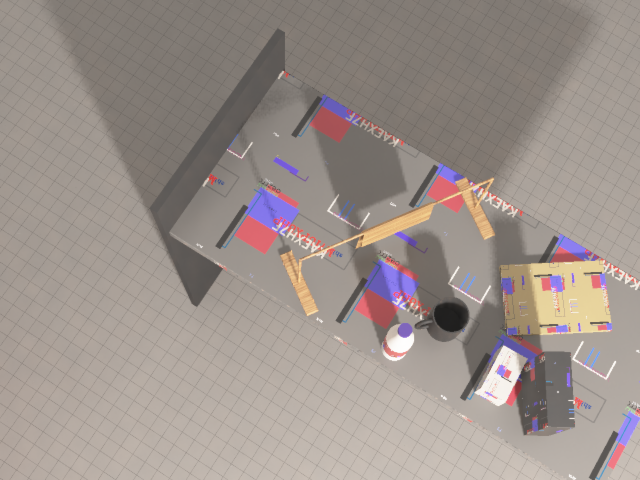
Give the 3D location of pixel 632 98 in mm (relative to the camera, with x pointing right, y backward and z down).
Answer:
(1084, -3436, -491)

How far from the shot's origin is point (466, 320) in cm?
225.7

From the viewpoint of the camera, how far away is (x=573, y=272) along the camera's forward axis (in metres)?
2.374

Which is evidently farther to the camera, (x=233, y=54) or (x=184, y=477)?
(x=233, y=54)

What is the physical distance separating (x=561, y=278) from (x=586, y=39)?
4.673 feet

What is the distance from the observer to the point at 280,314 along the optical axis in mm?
3189

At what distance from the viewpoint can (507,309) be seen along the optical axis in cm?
234.5

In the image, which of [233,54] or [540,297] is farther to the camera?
[233,54]

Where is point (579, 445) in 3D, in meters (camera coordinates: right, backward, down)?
(0.597, -2.280, 0.473)

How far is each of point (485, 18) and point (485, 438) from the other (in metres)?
1.462

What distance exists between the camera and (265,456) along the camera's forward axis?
306.6cm

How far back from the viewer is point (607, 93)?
135.34 inches

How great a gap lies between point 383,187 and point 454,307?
13.69 inches

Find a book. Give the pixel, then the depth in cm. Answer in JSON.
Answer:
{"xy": [555, 298], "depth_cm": 235.6}

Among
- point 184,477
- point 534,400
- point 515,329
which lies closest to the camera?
point 534,400

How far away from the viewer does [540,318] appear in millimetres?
2341

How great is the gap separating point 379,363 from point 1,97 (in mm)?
1781

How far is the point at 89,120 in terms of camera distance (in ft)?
10.986
